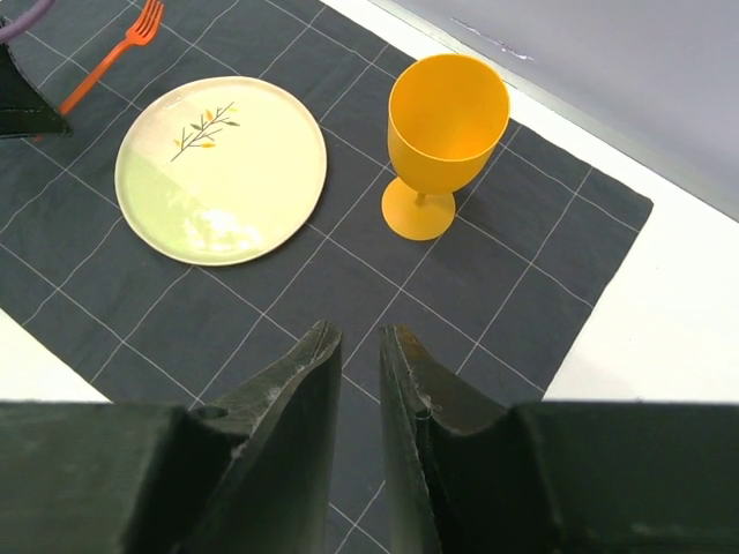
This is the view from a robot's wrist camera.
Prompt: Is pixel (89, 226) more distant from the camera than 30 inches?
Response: No

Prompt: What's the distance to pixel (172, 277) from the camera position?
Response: 16.9 inches

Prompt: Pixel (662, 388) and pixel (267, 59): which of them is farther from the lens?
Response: Pixel (267, 59)

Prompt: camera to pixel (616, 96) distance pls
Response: 18.7 inches

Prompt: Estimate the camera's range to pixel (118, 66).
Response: 19.4 inches

